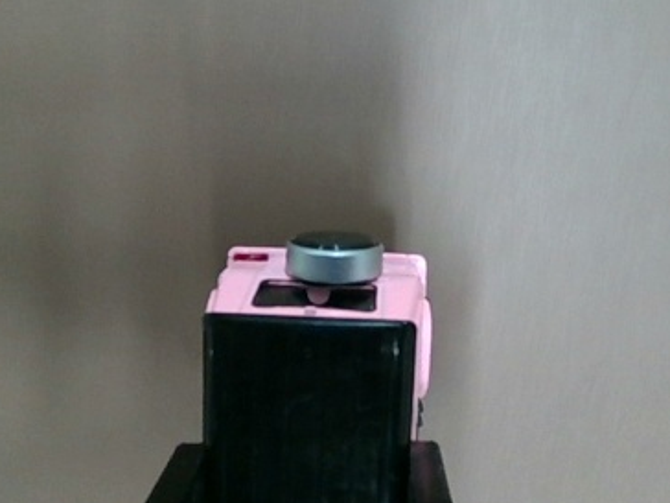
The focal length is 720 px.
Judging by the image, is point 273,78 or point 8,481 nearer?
point 273,78

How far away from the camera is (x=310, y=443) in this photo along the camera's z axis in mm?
140

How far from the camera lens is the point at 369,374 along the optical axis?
0.137 m

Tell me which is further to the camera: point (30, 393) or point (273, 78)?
point (30, 393)

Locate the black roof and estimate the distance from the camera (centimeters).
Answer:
(306, 470), 14.1 centimeters

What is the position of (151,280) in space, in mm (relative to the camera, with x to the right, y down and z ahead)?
(-53, 8, 209)

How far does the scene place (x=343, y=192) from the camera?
201 mm

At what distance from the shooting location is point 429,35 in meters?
0.191

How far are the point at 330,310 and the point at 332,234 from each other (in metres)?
0.023

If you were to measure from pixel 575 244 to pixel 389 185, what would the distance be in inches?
2.17

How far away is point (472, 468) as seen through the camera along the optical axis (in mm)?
215

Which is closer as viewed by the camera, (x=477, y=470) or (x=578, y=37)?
(x=578, y=37)

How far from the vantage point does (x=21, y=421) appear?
22.0cm

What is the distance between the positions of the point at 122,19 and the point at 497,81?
10.5cm

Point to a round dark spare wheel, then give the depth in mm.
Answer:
[335,257], 144 mm

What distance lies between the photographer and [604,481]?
0.700ft

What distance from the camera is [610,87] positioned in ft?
0.627

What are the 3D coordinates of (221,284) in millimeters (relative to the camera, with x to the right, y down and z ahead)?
(-23, 7, 148)

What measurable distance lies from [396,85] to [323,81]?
0.020 metres
